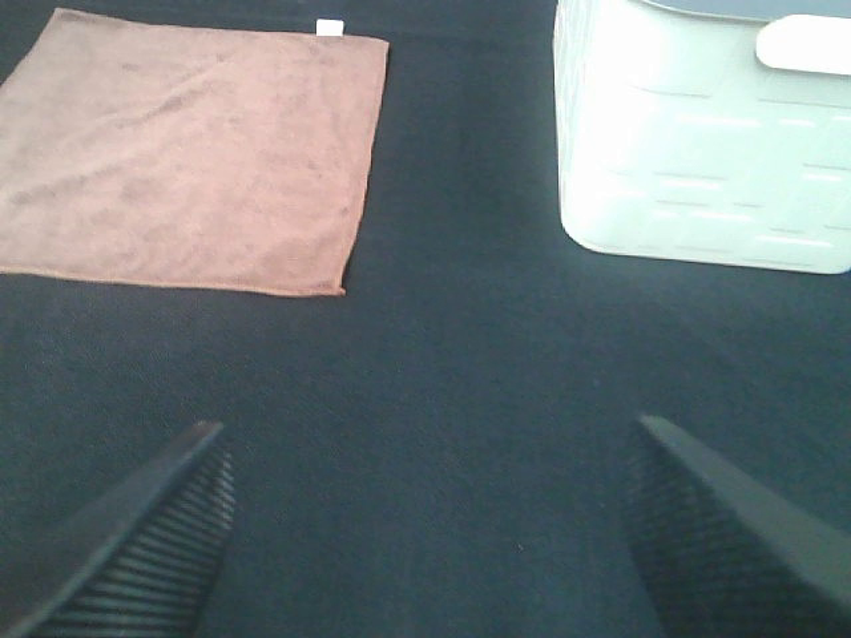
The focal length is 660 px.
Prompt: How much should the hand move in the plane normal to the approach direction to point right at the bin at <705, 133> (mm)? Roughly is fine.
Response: right by 158 millimetres / up by 25 millimetres

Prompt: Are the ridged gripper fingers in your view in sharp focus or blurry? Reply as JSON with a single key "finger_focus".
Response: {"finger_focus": "blurry"}

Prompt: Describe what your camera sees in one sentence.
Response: A brownish-pink cloth lies flat at the upper left of a dark surface, with a pale mint-green plastic bin at the upper right and two dark ridged gripper fingers in the foreground.

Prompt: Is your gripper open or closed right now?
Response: Open, with the fingers apart.

